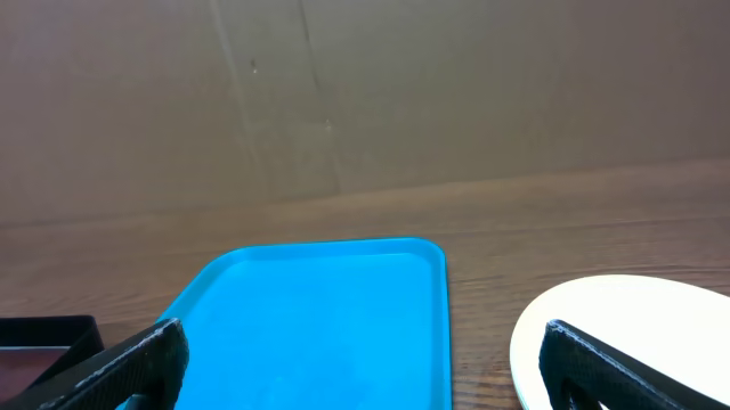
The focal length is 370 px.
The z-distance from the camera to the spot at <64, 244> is 67.0 cm.
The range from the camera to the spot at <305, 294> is 40.7 cm.
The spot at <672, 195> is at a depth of 45.6 cm.
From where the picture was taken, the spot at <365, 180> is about 63.7 cm away.
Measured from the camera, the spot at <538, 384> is 25.2 cm away.
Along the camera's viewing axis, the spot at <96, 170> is 72.4 cm out.
